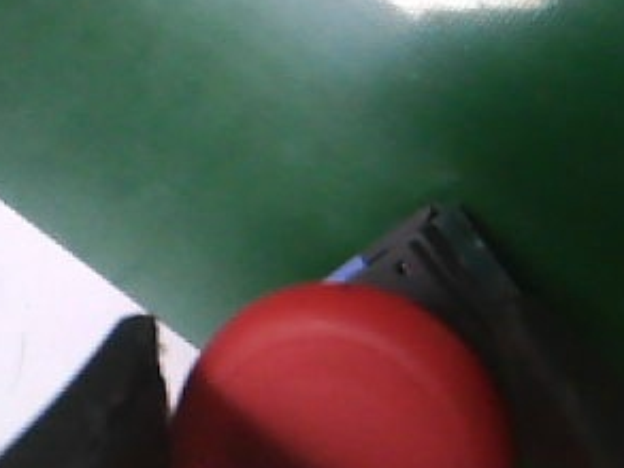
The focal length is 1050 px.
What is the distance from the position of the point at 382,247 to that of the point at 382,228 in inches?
0.77

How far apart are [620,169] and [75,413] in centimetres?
11.2

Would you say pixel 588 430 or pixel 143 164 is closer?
pixel 588 430

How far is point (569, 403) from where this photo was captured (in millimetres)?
91

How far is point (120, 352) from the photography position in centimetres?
10.4

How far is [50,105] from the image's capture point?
0.631 ft

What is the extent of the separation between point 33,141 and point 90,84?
1.6 cm

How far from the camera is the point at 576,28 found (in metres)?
0.17

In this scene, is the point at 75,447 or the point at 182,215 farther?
the point at 182,215

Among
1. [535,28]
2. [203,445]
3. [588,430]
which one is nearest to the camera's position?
[588,430]

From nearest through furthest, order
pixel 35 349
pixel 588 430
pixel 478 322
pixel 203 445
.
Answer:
1. pixel 588 430
2. pixel 203 445
3. pixel 478 322
4. pixel 35 349

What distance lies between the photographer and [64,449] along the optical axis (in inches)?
3.45

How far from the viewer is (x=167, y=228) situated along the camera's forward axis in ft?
0.63

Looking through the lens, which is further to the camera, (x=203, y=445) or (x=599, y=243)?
(x=599, y=243)

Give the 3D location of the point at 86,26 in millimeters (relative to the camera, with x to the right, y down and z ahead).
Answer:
(-41, -38, 188)

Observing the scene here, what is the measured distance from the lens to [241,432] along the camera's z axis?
0.347ft

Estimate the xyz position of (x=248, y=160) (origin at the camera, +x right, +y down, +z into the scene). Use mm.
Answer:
(-11, -13, 187)

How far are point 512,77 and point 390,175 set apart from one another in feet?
0.09

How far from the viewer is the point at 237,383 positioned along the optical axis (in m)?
0.11

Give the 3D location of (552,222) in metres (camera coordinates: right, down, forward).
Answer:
(0.041, -0.002, 0.178)

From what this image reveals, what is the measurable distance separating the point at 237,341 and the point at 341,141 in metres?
0.08

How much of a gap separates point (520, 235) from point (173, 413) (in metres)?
0.09

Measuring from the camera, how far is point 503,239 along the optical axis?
0.18 meters
